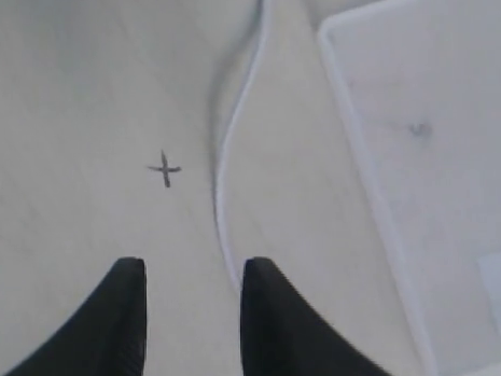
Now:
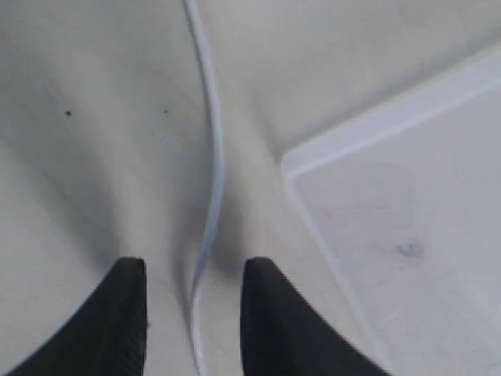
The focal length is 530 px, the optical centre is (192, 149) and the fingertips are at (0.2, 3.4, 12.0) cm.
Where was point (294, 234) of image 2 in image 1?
[320, 101]
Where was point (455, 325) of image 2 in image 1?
[452, 210]
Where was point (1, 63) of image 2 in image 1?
out of view
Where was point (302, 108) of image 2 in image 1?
out of view
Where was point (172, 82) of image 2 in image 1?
out of view
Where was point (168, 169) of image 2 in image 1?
[219, 25]
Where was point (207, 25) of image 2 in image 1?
out of view
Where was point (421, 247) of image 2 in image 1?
[430, 128]
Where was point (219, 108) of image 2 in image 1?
out of view
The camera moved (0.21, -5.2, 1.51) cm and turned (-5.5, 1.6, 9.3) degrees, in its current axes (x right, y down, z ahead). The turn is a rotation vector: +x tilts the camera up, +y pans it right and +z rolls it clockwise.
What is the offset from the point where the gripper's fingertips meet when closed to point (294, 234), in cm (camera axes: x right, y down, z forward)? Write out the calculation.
Same point in image 1: (320, 101)
Lens distortion: small
Corrected for the turn = (320, 101) rotated by (5.5, -1.6, -9.3) degrees = (293, 31)
Disparity in y = 31 - 234 = -203 px
Pixels from centre = 31 - 149 = -118 px
Depth = (focal length * move down - pixels from centre * move ahead) / disparity = (530 * (-5.2) - (-118) * 1.51) / (-203) = (-2756 - (-178.18)) / (-203) = -2577.82 / (-203) = 12.7 cm
Right of the camera = (x - centre x) * depth / focal length = (294 - 192) * 12.7 / 530 = 2.4 cm
Down from the camera = (y - centre y) * depth / focal length = (234 - 149) * 12.7 / 530 = 2.0 cm
From the fingertips = (right, down, depth) - fingertips = (2.4, 2.0, 12.7) - (0.2, 3.4, 12.0) = (2.2, -1.4, 0.7) cm
Between the fingers? maybe
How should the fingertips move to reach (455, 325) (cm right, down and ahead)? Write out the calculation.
Same point in image 1: (452, 210)
Lens distortion: small
Corrected for the turn = (452, 210) rotated by (5.5, -1.6, -9.3) degrees = (436, 118)
Disparity in y = 118 - 325 = -207 px
Pixels from centre = 118 - 149 = -31 px
Depth = (focal length * move down - pixels from centre * move ahead) / disparity = (530 * (-5.2) - (-31) * 1.51) / (-207) = (-2756 - (-46.81)) / (-207) = -2709.19 / (-207) = 13.1 cm
Right of the camera = (x - centre x) * depth / focal length = (455 - 192) * 13.1 / 530 = 6.5 cm
Down from the camera = (y - centre y) * depth / focal length = (325 - 149) * 13.1 / 530 = 4.4 cm
From the fingertips = (right, down, depth) - fingertips = (6.5, 4.4, 13.1) - (0.2, 3.4, 12.0) = (6.3, 1.0, 1.1) cm
Between the fingers? no
